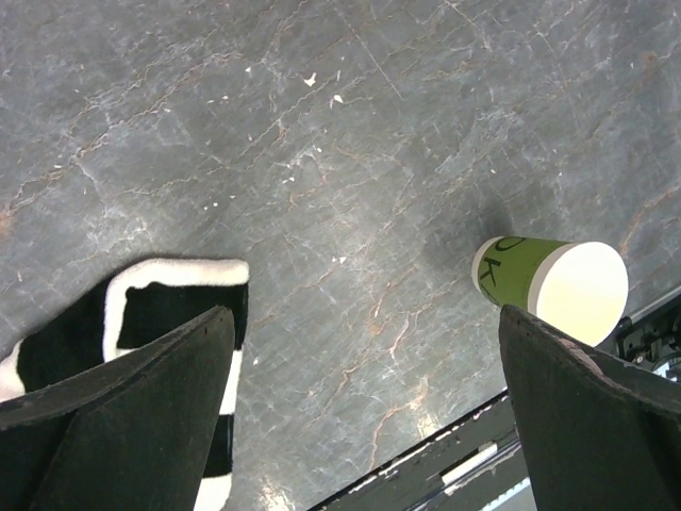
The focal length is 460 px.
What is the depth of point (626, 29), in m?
0.446
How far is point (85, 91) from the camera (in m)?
0.299
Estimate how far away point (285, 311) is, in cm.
38.0
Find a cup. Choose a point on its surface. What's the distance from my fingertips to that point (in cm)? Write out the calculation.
Where the fingertips would meet: pixel (364, 314), depth ≈ 14.9 cm
Cup: pixel (561, 279), depth ≈ 33.7 cm
Ahead = object depth − fingertip depth = 33.7 − 14.9 = 18.8 cm
Right of the fingertips ≈ 14.2 cm
Down from the fingertips ≈ -0.2 cm
Distance = √(ahead² + right² + down²) = √(18.8² + 14.2² + (-0.2)²) = 23.6 cm
